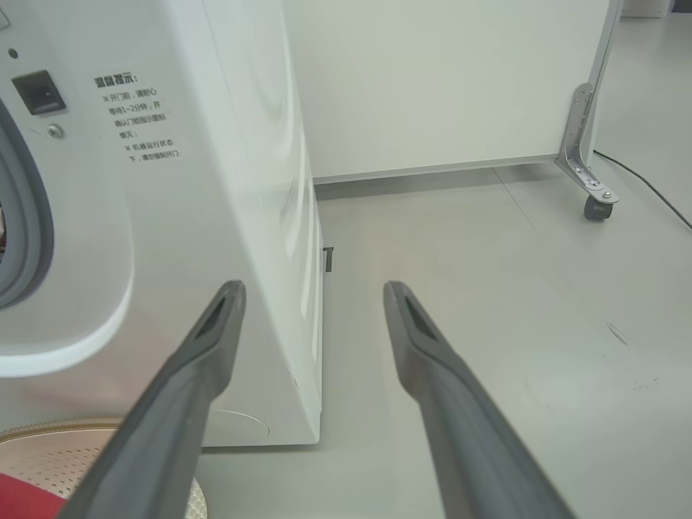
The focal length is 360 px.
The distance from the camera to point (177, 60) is 16.2 centimeters.
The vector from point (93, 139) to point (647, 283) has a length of 81.0 centimeters.
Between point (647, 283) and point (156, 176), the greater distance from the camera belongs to point (647, 283).
